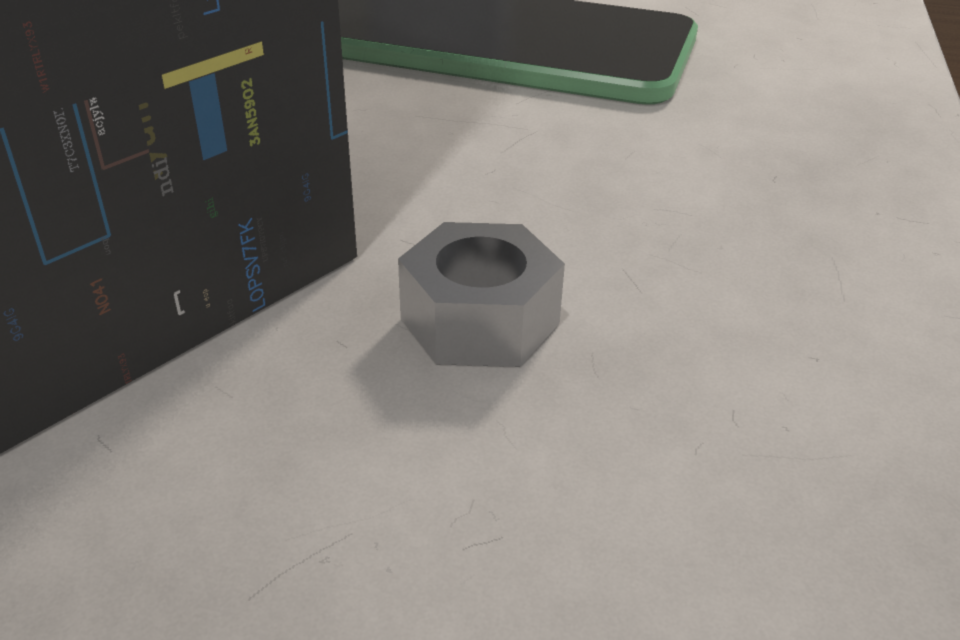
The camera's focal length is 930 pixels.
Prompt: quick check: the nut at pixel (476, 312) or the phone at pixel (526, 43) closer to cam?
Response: nut

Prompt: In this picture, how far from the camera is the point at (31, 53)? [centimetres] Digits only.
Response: 15.1

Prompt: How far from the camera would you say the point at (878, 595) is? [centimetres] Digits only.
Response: 15.7

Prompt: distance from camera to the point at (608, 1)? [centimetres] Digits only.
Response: 39.4

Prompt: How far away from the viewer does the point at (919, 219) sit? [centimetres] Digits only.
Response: 25.6

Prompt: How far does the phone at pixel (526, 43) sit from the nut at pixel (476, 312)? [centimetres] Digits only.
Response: 17.0

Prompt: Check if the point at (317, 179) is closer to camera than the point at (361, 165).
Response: Yep.

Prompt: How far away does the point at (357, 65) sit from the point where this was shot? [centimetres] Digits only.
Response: 33.5

